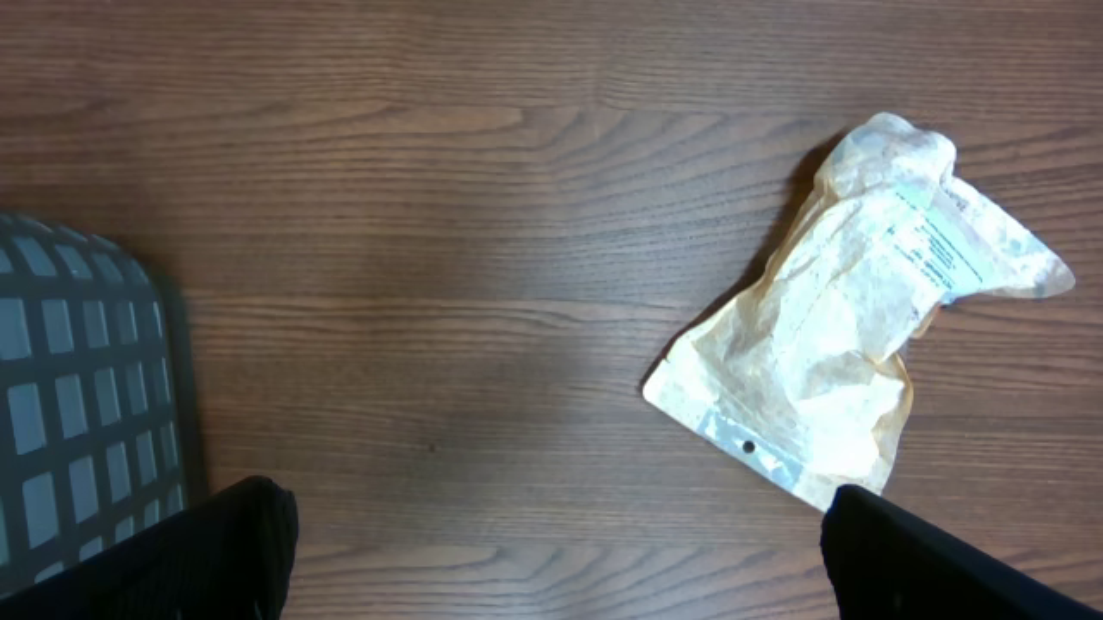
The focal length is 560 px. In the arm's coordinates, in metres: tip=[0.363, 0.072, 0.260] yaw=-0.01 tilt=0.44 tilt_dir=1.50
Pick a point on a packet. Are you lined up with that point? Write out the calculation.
Packet: pixel (779, 379)
Where the gripper would land: (539, 358)
Gap right in the picture ≈ 0.143 m
Gap up in the picture ≈ -0.008 m
Picture right, in the arm's axes = (cos(yaw), sin(yaw)) = (cos(-0.01), sin(-0.01)) = (1.000, -0.010)
Picture up, in the arm's axes = (-sin(yaw), cos(yaw)) = (0.010, 1.000)
Move = gap right × picture right + gap up × picture up = 0.143 × (1.000, -0.010) + (-0.008) × (0.010, 1.000) = (0.143, -0.009) m
New position = tip + move = (0.363, 0.072) + (0.143, -0.009) = (0.506, 0.063) m
Distance to move = √(0.143² + (-0.009)²) = 0.143 m
Lined up (within 0.02 m)? 0.143 ≥ 0.02, so no
